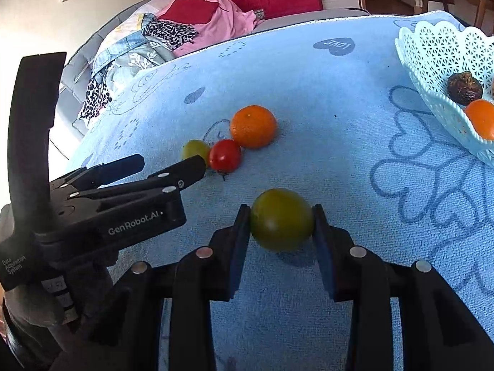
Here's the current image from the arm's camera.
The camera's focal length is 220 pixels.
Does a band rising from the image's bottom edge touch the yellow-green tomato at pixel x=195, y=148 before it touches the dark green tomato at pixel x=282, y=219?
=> No
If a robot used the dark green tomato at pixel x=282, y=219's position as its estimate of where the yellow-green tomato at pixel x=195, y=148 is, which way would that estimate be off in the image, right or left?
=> Right
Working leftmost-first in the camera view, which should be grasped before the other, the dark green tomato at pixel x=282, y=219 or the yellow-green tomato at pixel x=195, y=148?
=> The yellow-green tomato
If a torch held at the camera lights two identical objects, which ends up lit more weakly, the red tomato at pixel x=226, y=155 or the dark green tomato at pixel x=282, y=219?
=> The red tomato
